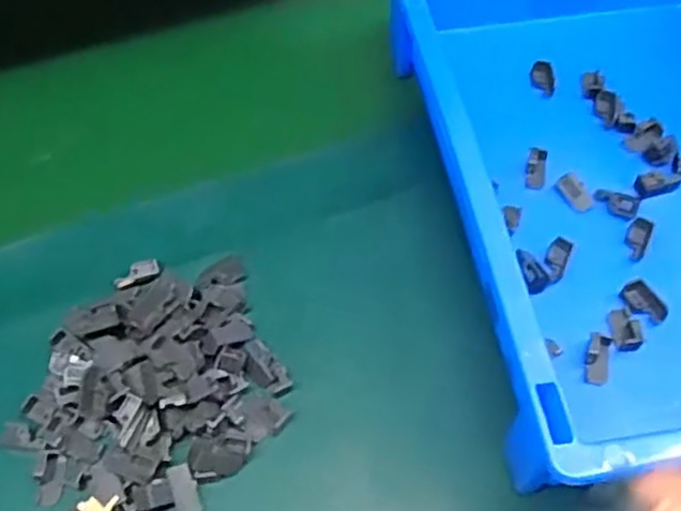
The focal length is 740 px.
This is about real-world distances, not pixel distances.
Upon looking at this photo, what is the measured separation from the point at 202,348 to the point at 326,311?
0.209 feet

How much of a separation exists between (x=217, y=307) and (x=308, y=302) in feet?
0.147

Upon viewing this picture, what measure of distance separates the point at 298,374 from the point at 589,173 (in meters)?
0.190

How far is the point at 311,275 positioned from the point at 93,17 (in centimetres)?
36.7

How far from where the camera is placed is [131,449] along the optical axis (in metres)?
0.319

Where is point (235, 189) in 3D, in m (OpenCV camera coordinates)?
(-0.058, -0.036, 0.406)

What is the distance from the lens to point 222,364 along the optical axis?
33.8cm

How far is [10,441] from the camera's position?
1.064ft

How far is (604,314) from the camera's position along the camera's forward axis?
35.5 cm

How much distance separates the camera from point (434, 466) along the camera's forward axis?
32.8 centimetres

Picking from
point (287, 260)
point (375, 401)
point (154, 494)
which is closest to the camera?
point (154, 494)

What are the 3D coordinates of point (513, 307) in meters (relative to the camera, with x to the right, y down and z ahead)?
(0.068, 0.021, 0.293)

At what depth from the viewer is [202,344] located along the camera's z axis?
0.339 meters

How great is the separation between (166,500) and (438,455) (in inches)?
4.66

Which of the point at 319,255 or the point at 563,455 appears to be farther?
the point at 319,255

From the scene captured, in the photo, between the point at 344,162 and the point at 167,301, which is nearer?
the point at 167,301

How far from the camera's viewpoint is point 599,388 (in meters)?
0.334

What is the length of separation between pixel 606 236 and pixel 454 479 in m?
0.147

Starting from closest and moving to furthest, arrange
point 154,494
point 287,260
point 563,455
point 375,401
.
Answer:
point 563,455
point 154,494
point 375,401
point 287,260

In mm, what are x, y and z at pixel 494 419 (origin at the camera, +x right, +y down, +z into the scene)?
(70, 74, 338)

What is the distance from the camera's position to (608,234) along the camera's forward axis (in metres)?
0.378

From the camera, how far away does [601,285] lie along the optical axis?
0.364 metres

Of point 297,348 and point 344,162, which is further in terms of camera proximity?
point 344,162
